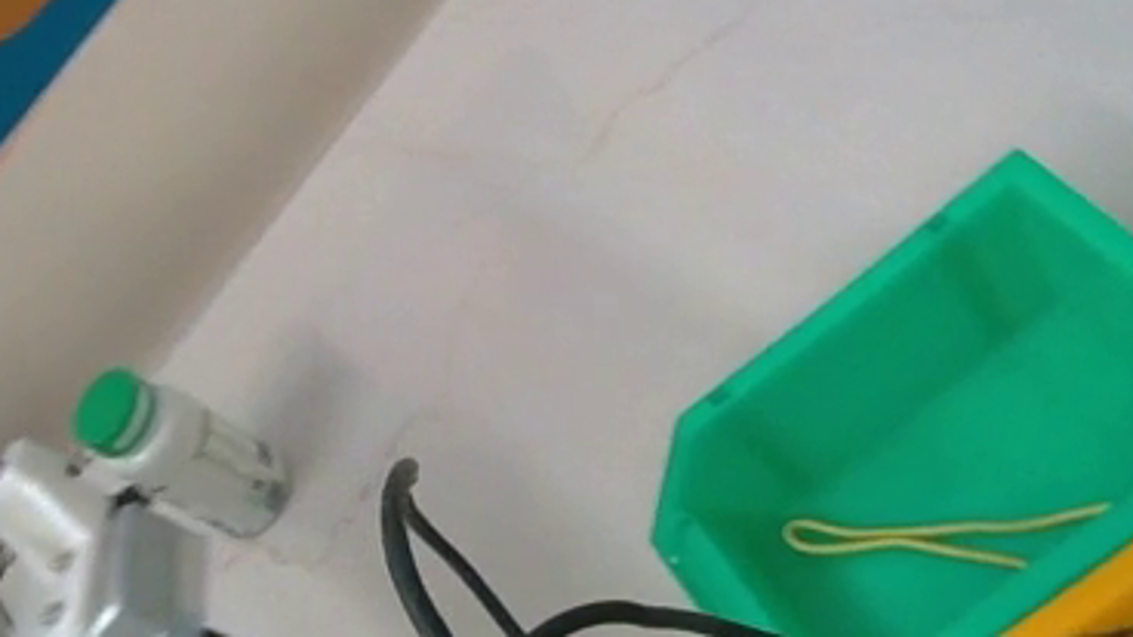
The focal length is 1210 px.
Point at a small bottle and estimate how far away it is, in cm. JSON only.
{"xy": [152, 441], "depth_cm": 54.7}
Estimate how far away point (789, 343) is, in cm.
39.9
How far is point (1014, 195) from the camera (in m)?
0.38
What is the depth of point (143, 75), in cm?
71.7
